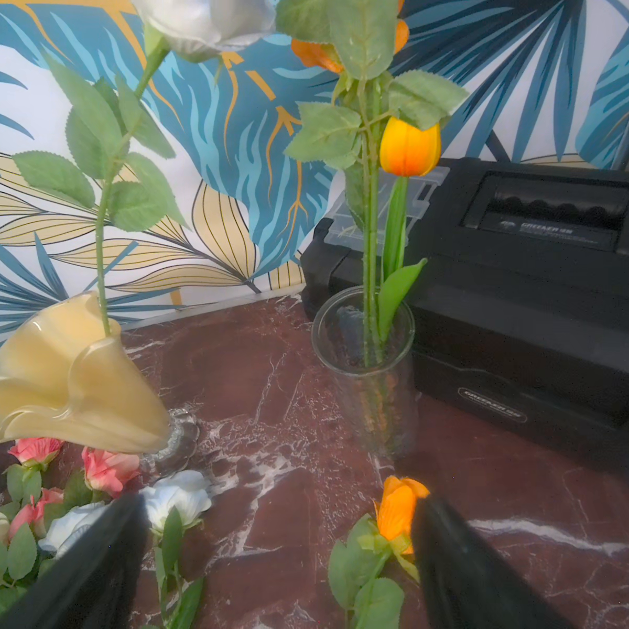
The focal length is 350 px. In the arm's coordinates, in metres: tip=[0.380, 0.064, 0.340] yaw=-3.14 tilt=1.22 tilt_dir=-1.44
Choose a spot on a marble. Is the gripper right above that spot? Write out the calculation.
Marble: pixel (618, 557)
Going straight down, the gripper lands at: (383, 610)
Error right in the image ≈ 0.199 m
Error up in the image ≈ 0.033 m
Image right, in the arm's axes = (cos(yaw), sin(yaw)) = (cos(-3.14), sin(-3.14)) = (-1.000, -0.002)
Image up, in the arm's axes = (-sin(yaw), cos(yaw)) = (0.002, -1.000)
Move = error right · image right + error up · image up = 0.199 · (-1.000, -0.002) + 0.033 · (0.002, -1.000) = (-0.199, -0.033) m
Goal = tip + move = (0.380, 0.064) + (-0.199, -0.033) = (0.181, 0.031) m
Length of the move = √((-0.199)² + (-0.033)²) = 0.202 m
Lined up (within 0.02 m)? 0.202 ≥ 0.02, so no
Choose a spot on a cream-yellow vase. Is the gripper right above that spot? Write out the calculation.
Cream-yellow vase: pixel (101, 394)
Going straight down, the gripper lands at: (383, 610)
Error right in the image ≈ -0.218 m
Error up in the image ≈ 0.140 m
Image right, in the arm's axes = (cos(yaw), sin(yaw)) = (cos(-3.14), sin(-3.14)) = (-1.000, -0.002)
Image up, in the arm's axes = (-sin(yaw), cos(yaw)) = (0.002, -1.000)
Move = error right · image right + error up · image up = -0.218 · (-1.000, -0.002) + 0.140 · (0.002, -1.000) = (0.218, -0.140) m
Goal = tip + move = (0.380, 0.064) + (0.218, -0.140) = (0.598, -0.076) m
Length of the move = √(0.218² + (-0.140)²) = 0.259 m
Lined up (within 0.02 m)? 0.259 ≥ 0.02, so no
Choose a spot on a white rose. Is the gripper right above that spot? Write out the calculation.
White rose: pixel (181, 492)
Going straight down, the gripper lands at: (383, 610)
Error right in the image ≈ -0.203 m
Error up in the image ≈ 0.098 m
Image right, in the arm's axes = (cos(yaw), sin(yaw)) = (cos(-3.14), sin(-3.14)) = (-1.000, -0.002)
Image up, in the arm's axes = (-sin(yaw), cos(yaw)) = (0.002, -1.000)
Move = error right · image right + error up · image up = -0.203 · (-1.000, -0.002) + 0.098 · (0.002, -1.000) = (0.203, -0.098) m
Goal = tip + move = (0.380, 0.064) + (0.203, -0.098) = (0.583, -0.034) m
Length of the move = √(0.203² + (-0.098)²) = 0.225 m
Lined up (within 0.02 m)? 0.225 ≥ 0.02, so no
